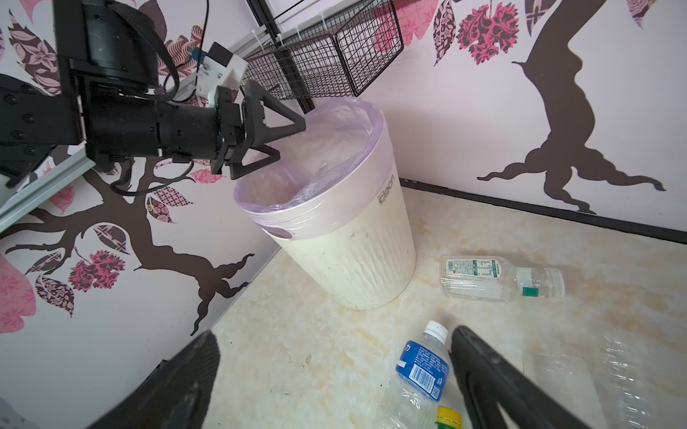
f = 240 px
the squarish bottle left-right relation to gripper = right
TCP approach offset of the squarish bottle (centimetres) = 21.6
